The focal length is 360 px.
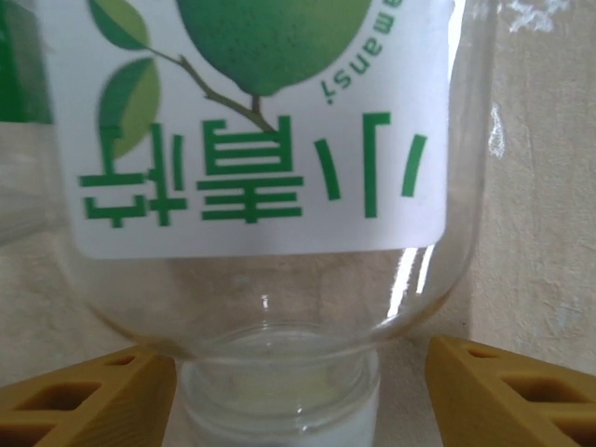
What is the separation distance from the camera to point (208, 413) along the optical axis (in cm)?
8.9

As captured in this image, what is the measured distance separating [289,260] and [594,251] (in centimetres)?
7.9

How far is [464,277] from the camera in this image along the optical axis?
3.74 inches

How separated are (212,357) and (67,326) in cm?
4.8

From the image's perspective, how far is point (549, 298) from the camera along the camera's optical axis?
9.6cm

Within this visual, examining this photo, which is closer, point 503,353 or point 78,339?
point 503,353

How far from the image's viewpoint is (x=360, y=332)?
9.0 cm

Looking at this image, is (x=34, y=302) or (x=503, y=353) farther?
(x=34, y=302)

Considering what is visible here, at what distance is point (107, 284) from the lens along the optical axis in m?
0.096

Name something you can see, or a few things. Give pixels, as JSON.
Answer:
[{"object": "lime-label bottle", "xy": [262, 140]}]

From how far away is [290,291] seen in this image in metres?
0.087

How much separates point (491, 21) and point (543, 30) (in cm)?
1.2

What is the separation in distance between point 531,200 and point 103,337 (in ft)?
0.395

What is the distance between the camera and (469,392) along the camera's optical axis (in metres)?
0.071

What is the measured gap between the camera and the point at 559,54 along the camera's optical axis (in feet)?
0.271

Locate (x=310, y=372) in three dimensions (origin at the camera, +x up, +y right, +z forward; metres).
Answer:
(-0.036, 0.004, 0.085)

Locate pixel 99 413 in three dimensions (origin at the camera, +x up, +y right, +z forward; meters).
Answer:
(-0.033, -0.033, 0.061)
